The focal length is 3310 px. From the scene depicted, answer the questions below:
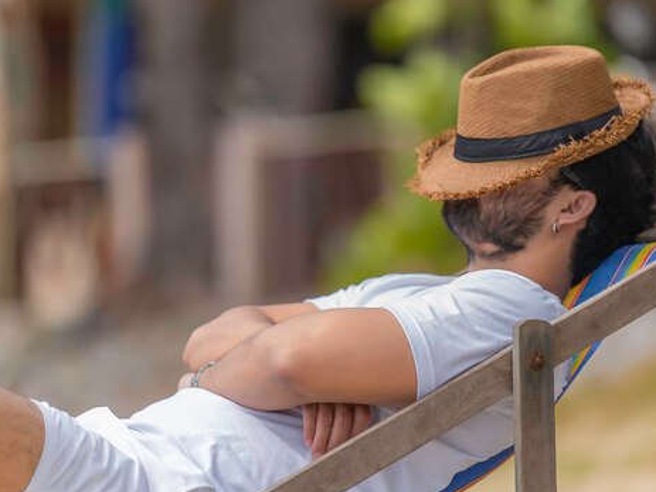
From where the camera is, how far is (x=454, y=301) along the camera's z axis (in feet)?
20.0

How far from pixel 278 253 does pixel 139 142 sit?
2.65 meters

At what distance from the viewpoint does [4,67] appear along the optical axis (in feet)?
92.8

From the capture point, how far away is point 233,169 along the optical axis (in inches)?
893

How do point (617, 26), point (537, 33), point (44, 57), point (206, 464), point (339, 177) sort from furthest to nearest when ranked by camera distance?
point (44, 57) → point (617, 26) → point (339, 177) → point (537, 33) → point (206, 464)

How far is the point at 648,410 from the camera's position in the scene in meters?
14.8

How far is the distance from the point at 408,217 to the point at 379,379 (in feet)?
41.9

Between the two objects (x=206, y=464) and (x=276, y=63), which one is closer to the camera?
(x=206, y=464)

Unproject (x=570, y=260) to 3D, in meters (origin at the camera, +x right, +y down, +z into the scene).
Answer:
(0.49, 0.03, 6.69)

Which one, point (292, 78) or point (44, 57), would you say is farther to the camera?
point (44, 57)

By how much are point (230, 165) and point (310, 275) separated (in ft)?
3.57

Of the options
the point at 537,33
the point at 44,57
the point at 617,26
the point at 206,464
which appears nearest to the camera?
the point at 206,464

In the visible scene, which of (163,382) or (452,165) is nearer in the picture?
(452,165)

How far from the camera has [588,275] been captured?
22.4ft

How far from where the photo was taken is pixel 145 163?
80.2ft

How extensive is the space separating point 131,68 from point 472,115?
22.6m

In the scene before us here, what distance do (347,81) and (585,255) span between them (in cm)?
2845

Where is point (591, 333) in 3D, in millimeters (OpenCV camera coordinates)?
(482, 161, 6052)

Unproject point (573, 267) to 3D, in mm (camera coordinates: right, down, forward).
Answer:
(499, 43, 6735)

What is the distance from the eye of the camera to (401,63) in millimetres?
32685

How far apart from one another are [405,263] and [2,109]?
34.4 ft

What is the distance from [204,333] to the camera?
703cm

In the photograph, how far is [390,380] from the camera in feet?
19.4
